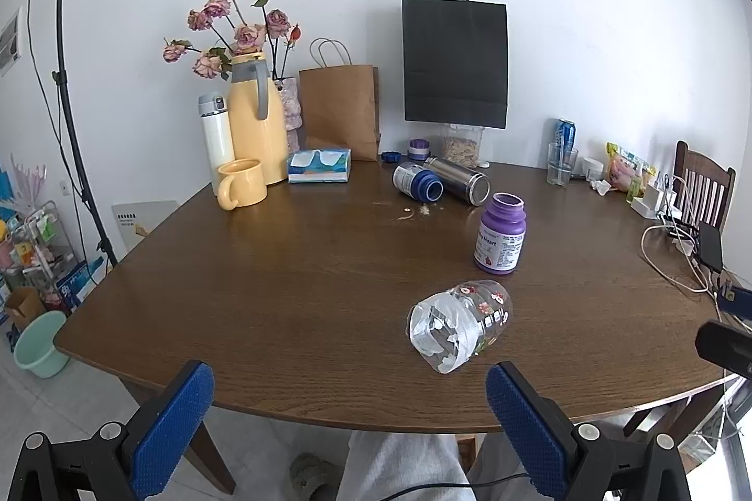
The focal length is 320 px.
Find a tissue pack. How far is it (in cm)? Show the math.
Pixel: (312, 164)
Edge pixels: (287, 166), (349, 164)
Size in the image = sqrt((349 - 287)^2 + (166 - 164)^2) = 62 px
True size: about 13.3 cm
Distance from the camera = focal length * true size / size in the image = 320 * 13.3 / 62 = 68.6 cm
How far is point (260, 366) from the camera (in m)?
0.30
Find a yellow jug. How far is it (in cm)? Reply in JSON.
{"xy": [256, 112], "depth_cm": 59.7}
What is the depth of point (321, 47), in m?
0.73
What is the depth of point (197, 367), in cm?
9.5
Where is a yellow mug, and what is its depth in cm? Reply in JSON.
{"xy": [241, 187], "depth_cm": 58.7}
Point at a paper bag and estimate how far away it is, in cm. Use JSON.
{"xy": [338, 98], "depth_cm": 75.9}
